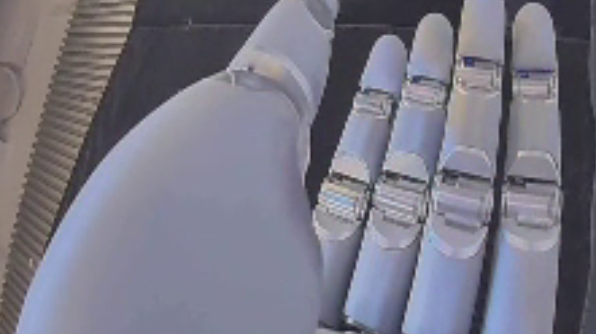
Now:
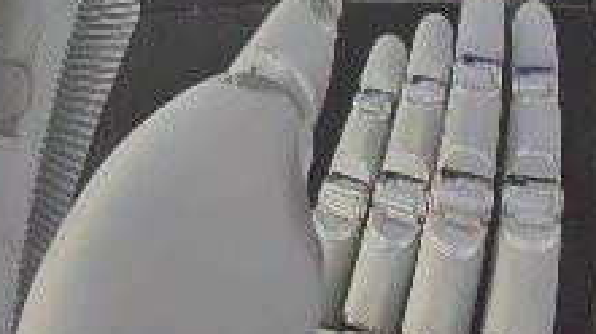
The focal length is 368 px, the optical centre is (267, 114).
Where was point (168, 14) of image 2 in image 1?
[161, 27]
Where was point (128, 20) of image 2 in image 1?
[120, 29]
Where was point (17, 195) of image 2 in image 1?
[5, 198]
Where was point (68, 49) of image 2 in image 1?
[61, 55]
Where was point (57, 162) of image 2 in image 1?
[45, 168]
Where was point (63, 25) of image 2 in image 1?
[56, 30]
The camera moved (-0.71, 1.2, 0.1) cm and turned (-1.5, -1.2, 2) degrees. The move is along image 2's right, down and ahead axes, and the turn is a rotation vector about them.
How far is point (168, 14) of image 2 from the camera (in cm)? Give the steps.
In image 1: (161, 27)
Lens distortion: too large to triangulate
Depth ≈ 107.9 cm
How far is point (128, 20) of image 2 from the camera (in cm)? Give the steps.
In image 1: (120, 29)
Lens distortion: too large to triangulate
Depth ≈ 119.1 cm
